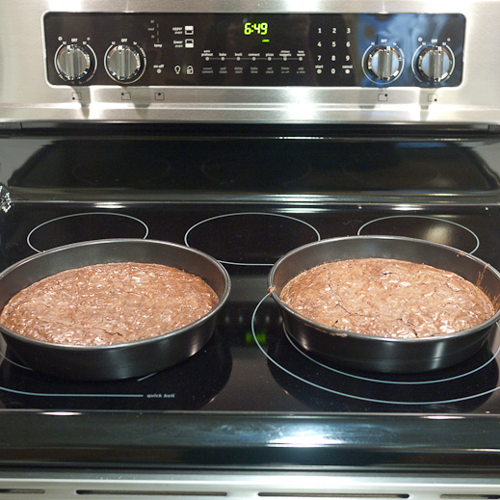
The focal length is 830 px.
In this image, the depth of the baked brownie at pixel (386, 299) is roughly 93.2 cm.
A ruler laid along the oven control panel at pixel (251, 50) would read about 52.4 cm.
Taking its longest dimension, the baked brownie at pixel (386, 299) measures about 23.6 cm.
